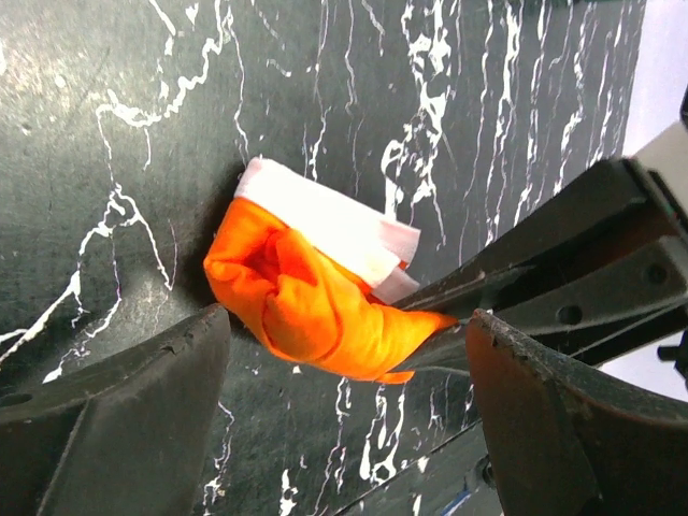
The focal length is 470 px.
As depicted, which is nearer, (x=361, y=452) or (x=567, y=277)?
(x=567, y=277)

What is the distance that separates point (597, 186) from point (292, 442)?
0.181 m

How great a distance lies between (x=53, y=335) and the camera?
5.72 inches

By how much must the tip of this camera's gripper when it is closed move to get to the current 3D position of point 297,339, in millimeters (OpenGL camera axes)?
(-17, -9, -10)

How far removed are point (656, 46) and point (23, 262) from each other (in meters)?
0.788

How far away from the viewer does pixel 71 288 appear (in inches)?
5.79

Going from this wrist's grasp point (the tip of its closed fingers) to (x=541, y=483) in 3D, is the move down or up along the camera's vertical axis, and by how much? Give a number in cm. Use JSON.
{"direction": "down", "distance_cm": 2.5}

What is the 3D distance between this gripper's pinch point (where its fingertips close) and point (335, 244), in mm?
50

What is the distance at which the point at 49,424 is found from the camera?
62 millimetres

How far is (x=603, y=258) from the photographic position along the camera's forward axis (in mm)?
185

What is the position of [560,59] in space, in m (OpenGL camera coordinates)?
(0.199, 0.182, -0.420)

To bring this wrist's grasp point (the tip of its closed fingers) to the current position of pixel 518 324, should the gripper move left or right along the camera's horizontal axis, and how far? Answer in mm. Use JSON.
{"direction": "right", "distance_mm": 69}

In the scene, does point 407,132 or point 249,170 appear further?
point 407,132

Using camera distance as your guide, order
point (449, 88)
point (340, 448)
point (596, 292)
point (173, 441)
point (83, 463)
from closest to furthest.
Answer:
point (83, 463) → point (173, 441) → point (596, 292) → point (340, 448) → point (449, 88)

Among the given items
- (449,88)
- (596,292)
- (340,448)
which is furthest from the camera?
(449,88)

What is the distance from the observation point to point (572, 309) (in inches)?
7.03

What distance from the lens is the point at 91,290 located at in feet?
0.497

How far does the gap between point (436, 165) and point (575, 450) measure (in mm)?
235

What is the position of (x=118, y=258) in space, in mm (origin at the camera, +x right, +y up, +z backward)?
(-75, 0, -157)

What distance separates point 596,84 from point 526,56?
197 mm

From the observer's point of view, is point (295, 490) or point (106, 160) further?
point (295, 490)

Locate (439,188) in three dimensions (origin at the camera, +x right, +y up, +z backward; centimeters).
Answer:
(6.1, 4.4, -29.8)

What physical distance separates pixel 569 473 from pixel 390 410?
0.226 meters

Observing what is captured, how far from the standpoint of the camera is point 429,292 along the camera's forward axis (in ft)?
0.659

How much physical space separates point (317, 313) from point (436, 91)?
0.181 metres

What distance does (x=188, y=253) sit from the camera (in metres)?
0.175

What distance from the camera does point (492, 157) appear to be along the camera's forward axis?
0.349 metres
